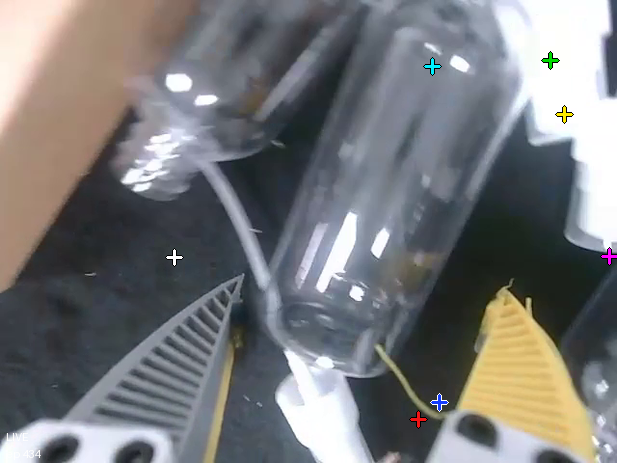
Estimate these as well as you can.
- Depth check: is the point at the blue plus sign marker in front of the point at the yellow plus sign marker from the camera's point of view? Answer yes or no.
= No
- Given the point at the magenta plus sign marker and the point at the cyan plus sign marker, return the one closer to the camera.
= point at the cyan plus sign marker
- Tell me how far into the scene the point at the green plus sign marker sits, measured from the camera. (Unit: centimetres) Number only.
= 12.1
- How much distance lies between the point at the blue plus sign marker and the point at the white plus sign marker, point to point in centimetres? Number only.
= 10.6
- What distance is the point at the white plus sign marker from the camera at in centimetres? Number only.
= 15.5
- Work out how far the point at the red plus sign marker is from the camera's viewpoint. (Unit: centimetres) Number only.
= 15.8
